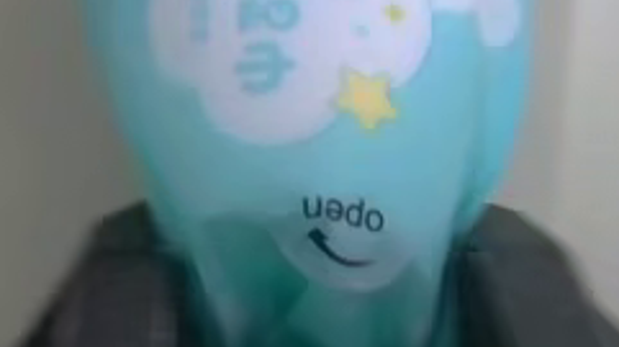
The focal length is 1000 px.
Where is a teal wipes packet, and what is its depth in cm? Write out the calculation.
Location: (314, 19)
Endpoints: (90, 39), (528, 82)
Size in pixels = √((528 − 90)² + (82 − 39)²) = 440 px
Physical size ≈ 3.9 cm
Distance = focal length × physical size / size in pixels = 1000 × 3.9 / 440 = 8.9 cm
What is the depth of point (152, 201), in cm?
8.2
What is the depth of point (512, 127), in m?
0.088
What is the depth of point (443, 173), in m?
0.079
